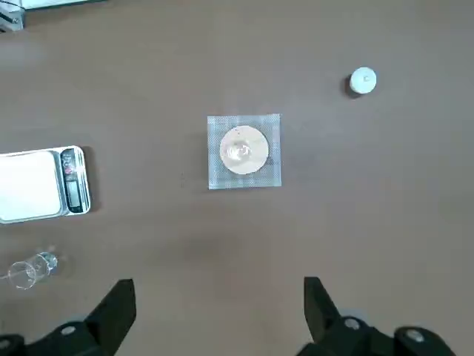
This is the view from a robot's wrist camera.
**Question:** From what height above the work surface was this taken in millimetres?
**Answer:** 623 mm

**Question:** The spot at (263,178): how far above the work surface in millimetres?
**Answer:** 122 mm

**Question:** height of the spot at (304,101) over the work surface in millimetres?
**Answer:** 0 mm

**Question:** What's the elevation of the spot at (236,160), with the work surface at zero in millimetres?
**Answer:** 131 mm

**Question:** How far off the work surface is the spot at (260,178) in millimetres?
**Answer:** 122 mm

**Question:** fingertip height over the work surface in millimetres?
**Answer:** 471 mm

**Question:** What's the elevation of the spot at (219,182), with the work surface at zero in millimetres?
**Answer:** 122 mm

